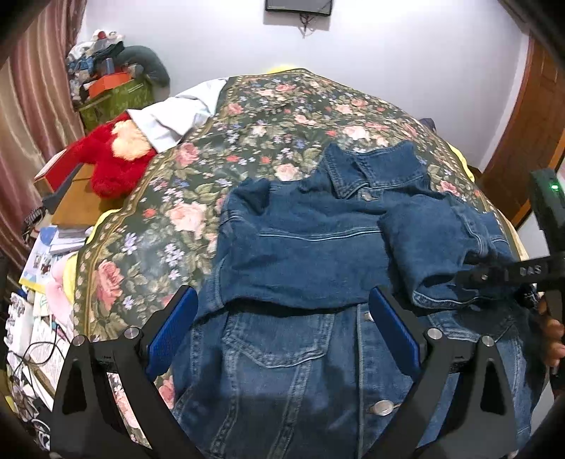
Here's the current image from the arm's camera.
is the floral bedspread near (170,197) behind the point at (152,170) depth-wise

nope

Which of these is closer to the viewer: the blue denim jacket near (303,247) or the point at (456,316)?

the point at (456,316)

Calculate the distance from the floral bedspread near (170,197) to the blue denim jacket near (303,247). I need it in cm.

20.3 cm

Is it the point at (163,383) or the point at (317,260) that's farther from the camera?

the point at (317,260)

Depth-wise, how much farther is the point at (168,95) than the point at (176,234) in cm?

100.7 cm

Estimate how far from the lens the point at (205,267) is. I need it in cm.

25.3 cm

